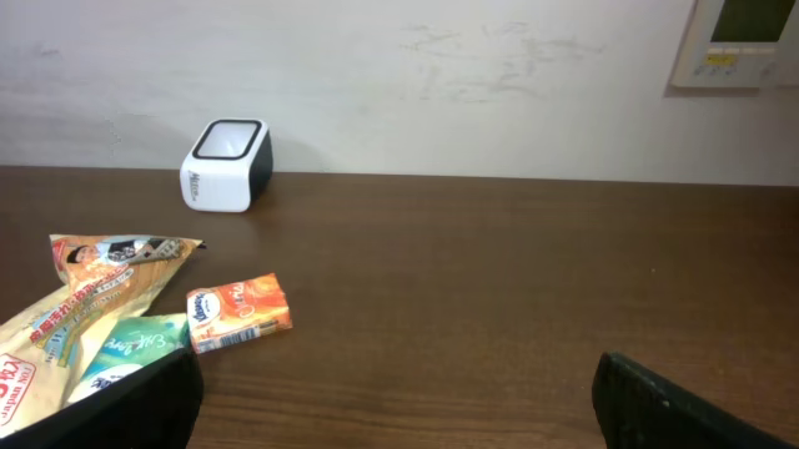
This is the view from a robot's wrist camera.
### How far must the jaws travel forward to reach the level of the orange packet at pixel x=237, y=313? Give it in cm. Reply in plain English.
18.8 centimetres in the pointing direction.

### What's the spacing between the jaw tips and the yellow snack packet at pixel x=117, y=268? Give it in cm. Reply in plain English.
My estimate: 32.0 centimetres.

### Where's the green packet at pixel x=145, y=337 relative to the claw, left or right? Reply in plain English.
Hmm, left.

### Is the orange packet at pixel x=237, y=313 located on the left relative to the gripper in this image? Answer yes or no.
yes

### How far ahead of the fingertips is the green packet at pixel x=145, y=337, measured along the gripper's pointing direction? Give it in cm. Reply in plain English.
15.7 centimetres or so.

